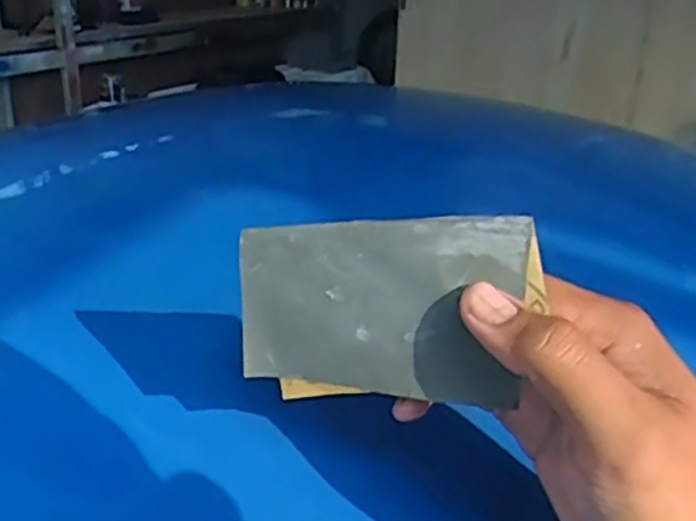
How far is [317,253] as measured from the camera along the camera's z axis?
294mm

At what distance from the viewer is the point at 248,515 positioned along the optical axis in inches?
13.17

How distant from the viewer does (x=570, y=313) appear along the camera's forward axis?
0.896ft

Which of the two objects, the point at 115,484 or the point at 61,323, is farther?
the point at 61,323

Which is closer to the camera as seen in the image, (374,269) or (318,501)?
(374,269)

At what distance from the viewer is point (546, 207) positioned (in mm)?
752

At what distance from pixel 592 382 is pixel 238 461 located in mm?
185

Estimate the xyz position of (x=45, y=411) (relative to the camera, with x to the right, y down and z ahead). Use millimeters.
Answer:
(-155, 77, 381)

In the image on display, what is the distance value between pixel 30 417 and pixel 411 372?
207 millimetres

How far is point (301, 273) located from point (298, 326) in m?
0.023

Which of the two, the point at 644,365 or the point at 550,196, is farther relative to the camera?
the point at 550,196

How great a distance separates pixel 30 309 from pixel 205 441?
16.5 centimetres

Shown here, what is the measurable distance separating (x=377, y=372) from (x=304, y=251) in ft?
0.186

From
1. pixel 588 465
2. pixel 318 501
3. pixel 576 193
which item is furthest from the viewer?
pixel 576 193

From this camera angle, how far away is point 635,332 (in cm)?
26.7

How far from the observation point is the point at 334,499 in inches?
13.54

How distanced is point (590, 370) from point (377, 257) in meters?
0.089

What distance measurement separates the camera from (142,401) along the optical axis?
15.30 inches

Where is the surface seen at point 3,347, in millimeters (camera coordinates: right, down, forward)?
(-196, 49, 422)

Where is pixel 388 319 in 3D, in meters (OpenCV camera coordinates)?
(0.016, 0.023, 0.292)

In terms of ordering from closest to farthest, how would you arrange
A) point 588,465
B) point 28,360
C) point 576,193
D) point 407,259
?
1. point 588,465
2. point 407,259
3. point 28,360
4. point 576,193

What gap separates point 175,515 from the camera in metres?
0.335

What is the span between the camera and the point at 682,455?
240mm
